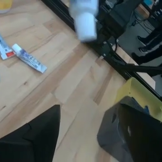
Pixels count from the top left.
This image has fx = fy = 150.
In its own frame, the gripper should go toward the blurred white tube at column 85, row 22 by 4 mm to the left and 61 mm up.
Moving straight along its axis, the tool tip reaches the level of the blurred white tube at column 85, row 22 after 31 mm.
